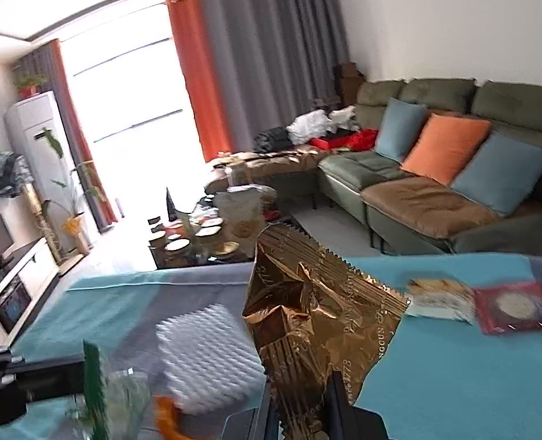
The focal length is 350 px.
Of pixel (148,103) and pixel (221,428), the one farther from the camera is pixel (148,103).
The scene depth at pixel (276,254) is 141 millimetres.
Seen from the camera, pixel (150,217) lies further off than pixel (120,284) by about 1031 millimetres.
The distance between the lens and pixel (541,125) is 1166 millimetres.
